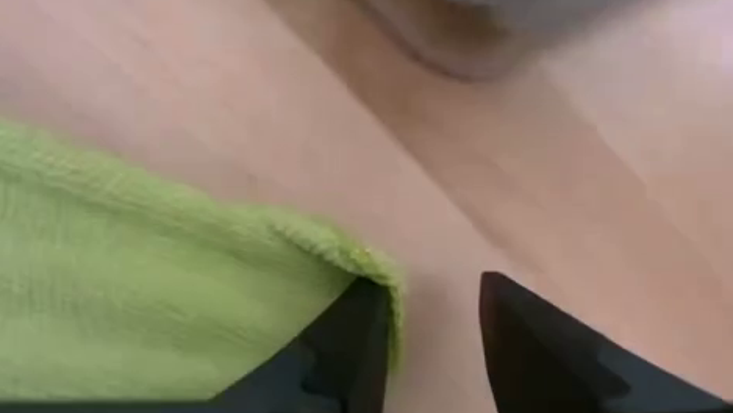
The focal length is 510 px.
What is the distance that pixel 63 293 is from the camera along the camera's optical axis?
0.325ft

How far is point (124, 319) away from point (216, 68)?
5.4 cm

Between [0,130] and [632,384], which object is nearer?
[632,384]

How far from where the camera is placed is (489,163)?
0.129 metres

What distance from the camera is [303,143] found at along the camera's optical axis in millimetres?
114

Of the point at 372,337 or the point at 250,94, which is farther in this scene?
the point at 250,94

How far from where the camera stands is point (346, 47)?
4.71 inches

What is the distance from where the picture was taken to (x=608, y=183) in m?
0.141

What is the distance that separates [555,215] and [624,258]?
0.085 ft

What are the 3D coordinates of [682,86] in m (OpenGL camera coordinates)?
(0.100, 0.038, -0.155)

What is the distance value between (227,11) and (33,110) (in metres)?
0.042

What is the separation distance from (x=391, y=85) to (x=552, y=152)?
49 mm

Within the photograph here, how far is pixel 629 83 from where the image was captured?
0.147 metres

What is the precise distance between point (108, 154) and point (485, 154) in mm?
85

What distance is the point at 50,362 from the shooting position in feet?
0.320

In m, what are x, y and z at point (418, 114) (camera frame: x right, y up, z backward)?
(0.013, 0.022, -0.124)

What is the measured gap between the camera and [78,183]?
0.099 metres

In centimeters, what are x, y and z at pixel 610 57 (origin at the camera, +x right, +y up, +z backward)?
(7.2, 4.4, -14.6)

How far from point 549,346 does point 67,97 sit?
0.315 ft

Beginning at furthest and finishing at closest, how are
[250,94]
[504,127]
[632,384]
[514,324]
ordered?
[504,127] > [250,94] > [514,324] > [632,384]

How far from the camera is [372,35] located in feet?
0.400

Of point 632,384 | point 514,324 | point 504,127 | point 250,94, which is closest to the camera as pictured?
point 632,384

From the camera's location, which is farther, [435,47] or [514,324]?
[435,47]
